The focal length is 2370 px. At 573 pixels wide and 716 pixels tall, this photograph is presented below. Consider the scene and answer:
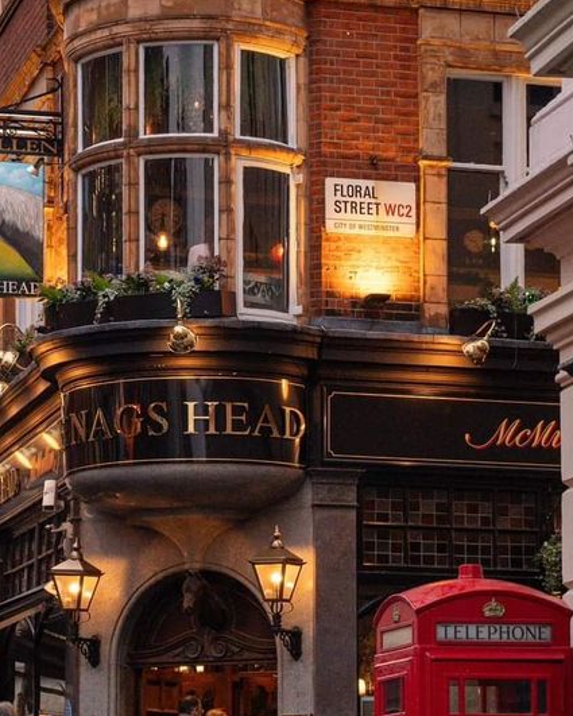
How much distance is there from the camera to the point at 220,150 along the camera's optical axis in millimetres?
22862

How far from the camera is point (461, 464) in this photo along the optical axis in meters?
23.2

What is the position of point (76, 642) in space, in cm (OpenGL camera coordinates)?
(-209, -282, -2348)

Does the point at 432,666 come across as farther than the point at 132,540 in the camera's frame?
No

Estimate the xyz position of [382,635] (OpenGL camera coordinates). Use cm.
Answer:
(65, -189, -1615)

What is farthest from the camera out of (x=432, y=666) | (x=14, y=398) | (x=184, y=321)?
(x=14, y=398)

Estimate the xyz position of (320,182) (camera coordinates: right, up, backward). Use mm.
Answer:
(329, 1709, -23180)

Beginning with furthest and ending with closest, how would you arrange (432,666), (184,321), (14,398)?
(14,398) → (184,321) → (432,666)

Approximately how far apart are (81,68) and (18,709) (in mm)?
7811

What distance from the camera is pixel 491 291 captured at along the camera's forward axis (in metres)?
23.6

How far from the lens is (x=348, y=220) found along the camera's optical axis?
23114 millimetres

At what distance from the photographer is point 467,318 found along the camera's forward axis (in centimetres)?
2317

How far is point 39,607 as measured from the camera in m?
24.0

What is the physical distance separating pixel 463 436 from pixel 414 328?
1169mm

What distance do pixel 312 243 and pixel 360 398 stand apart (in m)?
1.59

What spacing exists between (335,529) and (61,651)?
4034mm

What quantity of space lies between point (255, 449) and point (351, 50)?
4.25 meters

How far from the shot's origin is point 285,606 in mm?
22541

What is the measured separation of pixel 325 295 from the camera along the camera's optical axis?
901 inches

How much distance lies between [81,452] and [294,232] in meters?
2.97

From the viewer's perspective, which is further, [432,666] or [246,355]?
[246,355]

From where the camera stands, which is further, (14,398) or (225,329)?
(14,398)

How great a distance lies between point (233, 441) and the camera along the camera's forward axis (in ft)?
72.7
